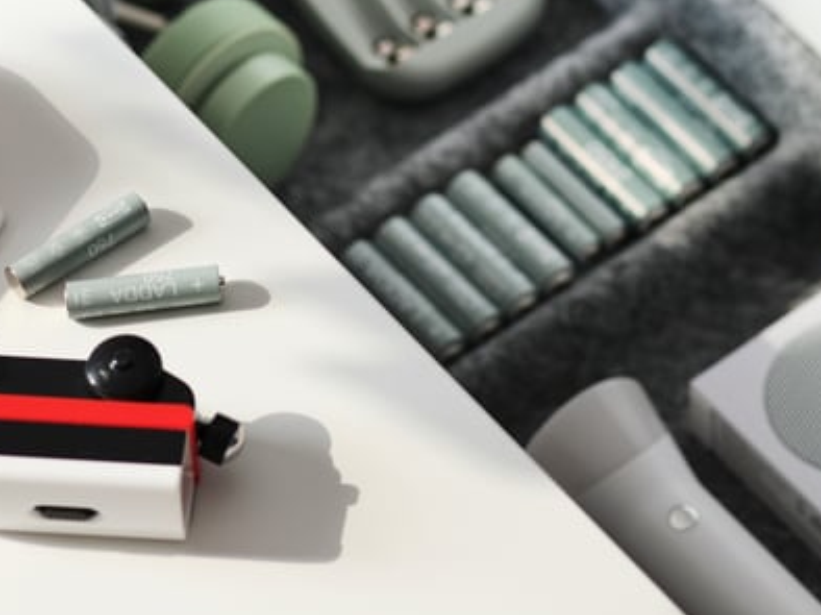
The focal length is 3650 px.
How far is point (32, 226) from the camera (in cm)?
106.8
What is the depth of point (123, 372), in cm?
100.7
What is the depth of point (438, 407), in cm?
103.7
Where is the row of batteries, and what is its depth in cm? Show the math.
Position in the image: (559, 199)
Edges: (384, 303), (734, 94)
Size in pixels = √((734 − 384)² + (303 − 94)²) = 408 px
Real size ≈ 14.3 cm
Distance = focal length × real size ÷ size in pixels = 3650 × 14.3 ÷ 408 = 127.9 cm
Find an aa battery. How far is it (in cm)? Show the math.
Position in the image: (144, 292)
Edges: (65, 301), (224, 282)
Size in pixels = √((224 − 65)² + (301 − 282)²) = 160 px
Real size ≈ 4.6 cm
Distance = focal length × real size ÷ size in pixels = 3650 × 4.6 ÷ 160 = 104.9 cm
